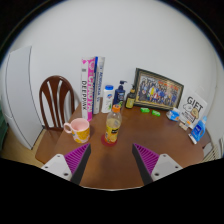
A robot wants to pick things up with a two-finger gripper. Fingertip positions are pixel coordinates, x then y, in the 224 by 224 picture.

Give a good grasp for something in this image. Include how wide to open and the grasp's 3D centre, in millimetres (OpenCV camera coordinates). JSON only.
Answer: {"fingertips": [[107, 111], [123, 115]], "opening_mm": 64, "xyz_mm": [10, 7, 338]}

